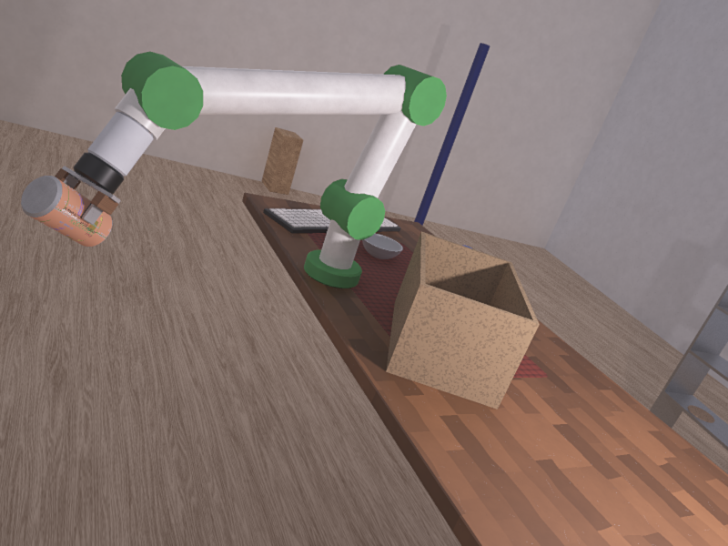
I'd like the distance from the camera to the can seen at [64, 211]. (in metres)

The camera is 0.80 m from the can seen at [64, 211].

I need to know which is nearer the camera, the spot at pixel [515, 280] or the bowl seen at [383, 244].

Should be the spot at pixel [515, 280].

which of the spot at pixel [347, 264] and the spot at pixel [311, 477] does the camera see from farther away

The spot at pixel [311, 477], by depth.

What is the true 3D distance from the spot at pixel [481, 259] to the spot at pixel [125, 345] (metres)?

Looks like 1.43 m.

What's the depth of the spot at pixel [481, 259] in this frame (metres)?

I'd say 1.16 m.

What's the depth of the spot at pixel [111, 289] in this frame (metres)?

The camera is 2.32 m from the spot at pixel [111, 289].

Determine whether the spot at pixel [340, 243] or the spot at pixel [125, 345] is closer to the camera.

Going with the spot at pixel [340, 243].

